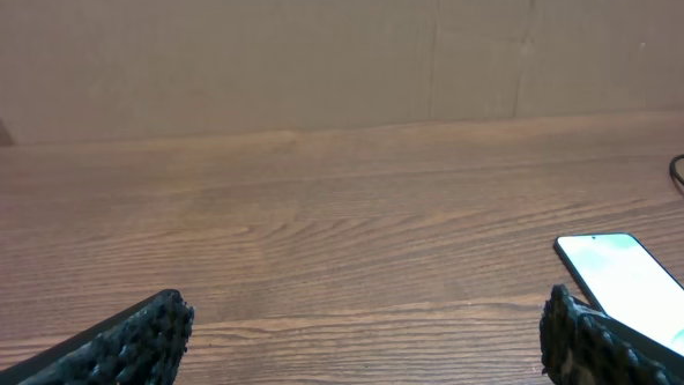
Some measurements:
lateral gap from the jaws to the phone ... right 21.0 cm
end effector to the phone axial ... 16.0 cm
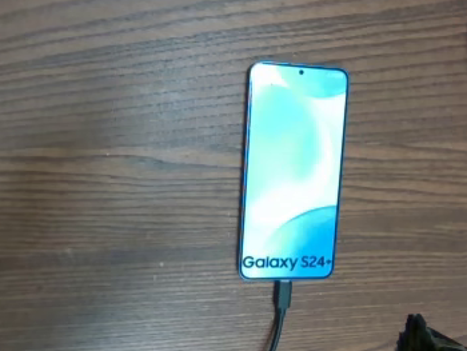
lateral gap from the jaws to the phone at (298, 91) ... right 7.2 cm
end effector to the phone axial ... 24.0 cm
